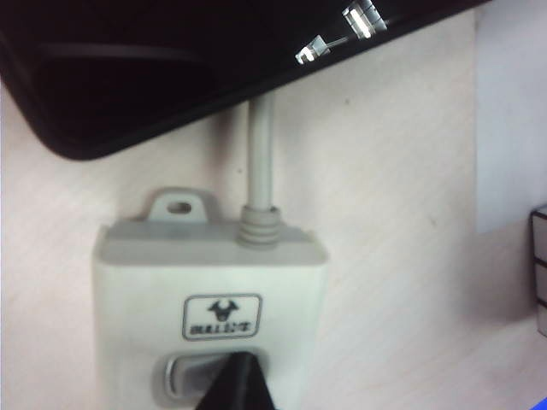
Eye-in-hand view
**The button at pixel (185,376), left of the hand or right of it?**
left

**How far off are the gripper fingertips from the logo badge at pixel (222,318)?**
0.5 in

